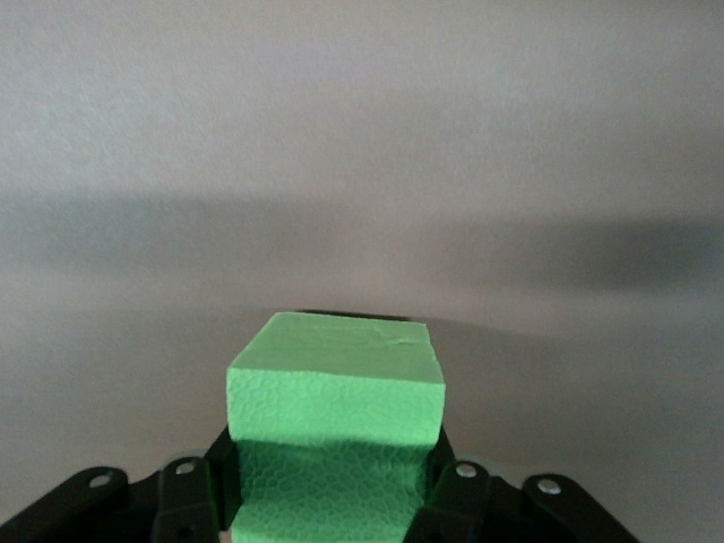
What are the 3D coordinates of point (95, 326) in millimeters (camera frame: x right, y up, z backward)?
(-118, -22, -191)

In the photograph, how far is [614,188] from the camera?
17.6 centimetres

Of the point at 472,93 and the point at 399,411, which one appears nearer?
the point at 399,411

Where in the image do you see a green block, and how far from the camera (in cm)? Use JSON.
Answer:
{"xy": [334, 386], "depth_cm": 12.1}

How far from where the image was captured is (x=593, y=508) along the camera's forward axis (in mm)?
99

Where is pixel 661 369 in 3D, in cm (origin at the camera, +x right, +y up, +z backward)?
(13.0, -4.1, -19.1)

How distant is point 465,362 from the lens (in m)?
0.192

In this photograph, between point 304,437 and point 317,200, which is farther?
point 317,200

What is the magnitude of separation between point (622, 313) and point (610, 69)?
0.324 feet

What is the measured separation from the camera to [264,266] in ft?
0.605

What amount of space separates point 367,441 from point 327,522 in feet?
0.098

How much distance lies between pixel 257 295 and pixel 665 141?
17.7 cm

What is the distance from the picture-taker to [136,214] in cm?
18.1

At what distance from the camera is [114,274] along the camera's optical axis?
0.186 metres

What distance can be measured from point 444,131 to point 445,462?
0.120 m

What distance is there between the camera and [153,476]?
11.8 cm

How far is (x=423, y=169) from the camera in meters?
0.175
